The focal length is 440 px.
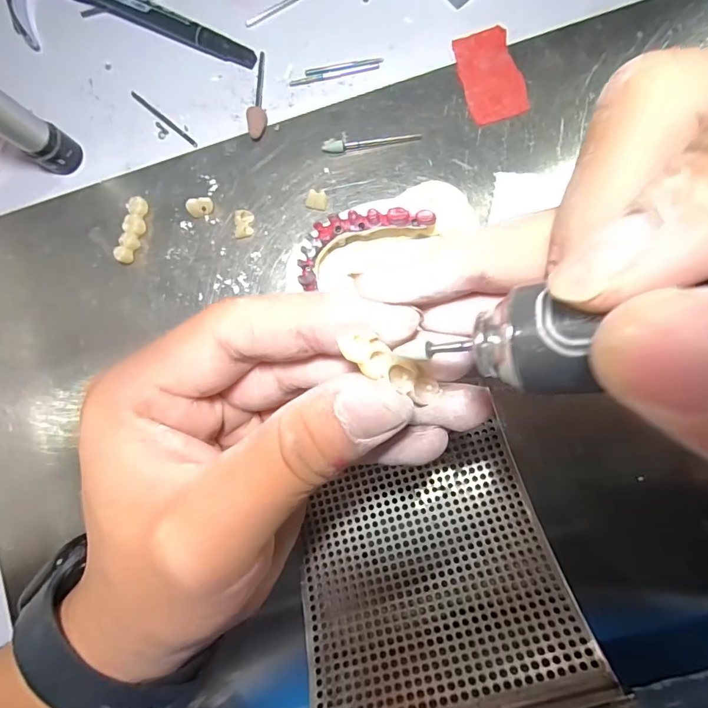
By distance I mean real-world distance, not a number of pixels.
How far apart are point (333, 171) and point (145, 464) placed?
0.16 metres

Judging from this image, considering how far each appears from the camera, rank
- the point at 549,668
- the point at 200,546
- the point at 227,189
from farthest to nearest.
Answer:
the point at 227,189 > the point at 549,668 > the point at 200,546

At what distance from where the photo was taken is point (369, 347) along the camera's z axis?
103 mm

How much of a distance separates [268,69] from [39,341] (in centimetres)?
17.8

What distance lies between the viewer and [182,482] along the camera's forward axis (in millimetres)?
116

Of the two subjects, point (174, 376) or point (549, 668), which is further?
point (549, 668)

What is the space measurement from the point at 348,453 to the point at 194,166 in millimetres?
179

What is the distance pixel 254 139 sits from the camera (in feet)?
0.71

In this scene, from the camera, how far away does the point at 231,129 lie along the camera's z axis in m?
0.22

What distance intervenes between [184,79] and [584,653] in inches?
11.63

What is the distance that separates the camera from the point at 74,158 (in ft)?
0.72

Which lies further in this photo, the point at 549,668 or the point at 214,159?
the point at 214,159

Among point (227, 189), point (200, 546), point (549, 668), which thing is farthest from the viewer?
point (227, 189)

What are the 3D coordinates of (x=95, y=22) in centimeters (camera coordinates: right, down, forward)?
(-13.4, -17.2, 22.9)

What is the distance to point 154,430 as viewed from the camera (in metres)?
0.12

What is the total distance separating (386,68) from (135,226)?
14.4 cm

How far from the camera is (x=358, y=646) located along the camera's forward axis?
0.536ft

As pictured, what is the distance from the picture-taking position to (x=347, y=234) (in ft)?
0.53

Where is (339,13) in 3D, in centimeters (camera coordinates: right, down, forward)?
(-0.7, -16.9, 22.0)

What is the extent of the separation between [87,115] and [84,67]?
0.03 metres

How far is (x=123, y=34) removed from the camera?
0.23 m

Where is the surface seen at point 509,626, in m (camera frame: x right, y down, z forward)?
(0.055, 0.096, 0.156)

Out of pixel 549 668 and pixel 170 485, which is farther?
pixel 549 668
